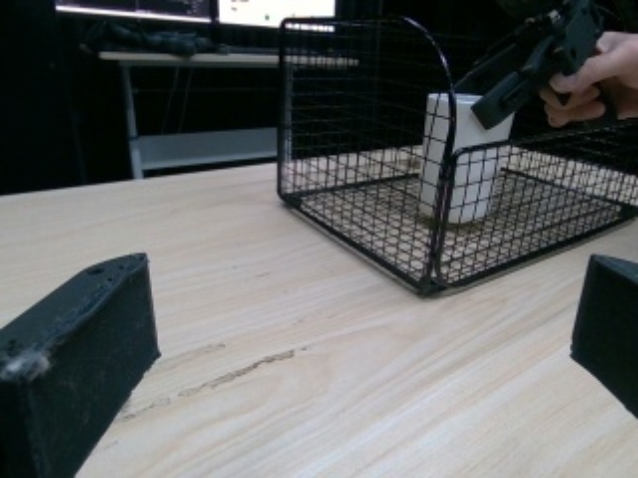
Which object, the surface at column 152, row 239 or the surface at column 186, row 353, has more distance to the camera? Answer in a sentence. When the surface at column 152, row 239 and the surface at column 186, row 353 are compared by camera distance, the farther is the surface at column 152, row 239.
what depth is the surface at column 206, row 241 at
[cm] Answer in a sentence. As far as I can tell, the surface at column 206, row 241 is 35.2 cm from the camera.
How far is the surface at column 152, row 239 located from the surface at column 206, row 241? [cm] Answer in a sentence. The actual distance between the surface at column 152, row 239 and the surface at column 206, row 241 is close to 4.3 cm.
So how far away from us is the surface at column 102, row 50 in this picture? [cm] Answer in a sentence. The surface at column 102, row 50 is at a depth of 160.1 cm.
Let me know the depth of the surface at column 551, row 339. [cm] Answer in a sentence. Measured from the camera, the surface at column 551, row 339 is 25.2 cm away.
